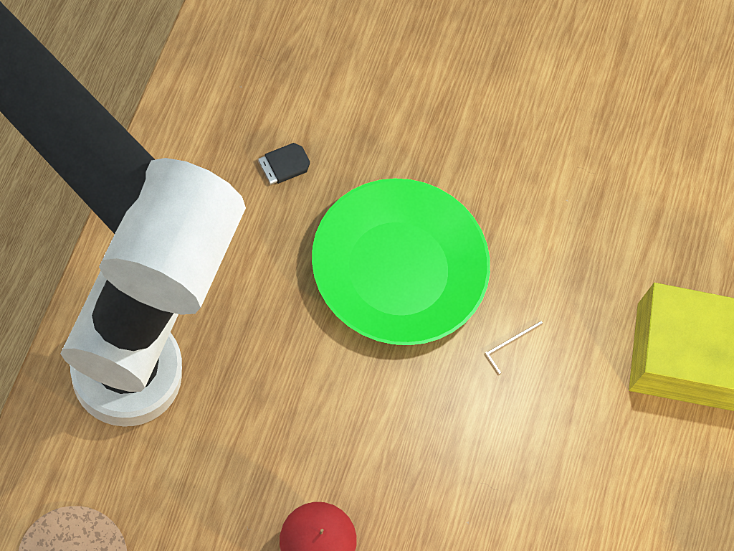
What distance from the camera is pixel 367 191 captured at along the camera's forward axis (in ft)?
4.881

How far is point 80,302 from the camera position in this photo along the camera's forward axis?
1438 millimetres

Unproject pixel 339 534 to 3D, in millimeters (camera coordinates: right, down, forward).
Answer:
(-23, 217, 1327)

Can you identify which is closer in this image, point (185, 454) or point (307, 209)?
point (185, 454)

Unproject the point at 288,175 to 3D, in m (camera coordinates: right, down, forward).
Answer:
(-0.074, -0.095, 1.498)

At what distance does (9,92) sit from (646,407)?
2.172 ft

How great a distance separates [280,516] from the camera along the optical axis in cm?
138.6

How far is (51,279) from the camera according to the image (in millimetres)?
2393

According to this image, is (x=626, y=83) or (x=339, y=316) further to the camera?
(x=626, y=83)

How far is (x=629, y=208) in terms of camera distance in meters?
1.536

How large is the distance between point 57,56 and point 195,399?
49.46 inches

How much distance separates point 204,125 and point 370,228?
0.620 feet

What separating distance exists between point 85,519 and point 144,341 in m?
0.208

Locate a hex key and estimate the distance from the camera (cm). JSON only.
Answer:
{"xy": [507, 342], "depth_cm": 146.7}

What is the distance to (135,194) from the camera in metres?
1.071

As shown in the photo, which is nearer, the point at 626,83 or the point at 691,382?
the point at 691,382

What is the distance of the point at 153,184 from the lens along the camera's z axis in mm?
1065

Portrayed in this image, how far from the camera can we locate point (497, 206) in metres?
1.521
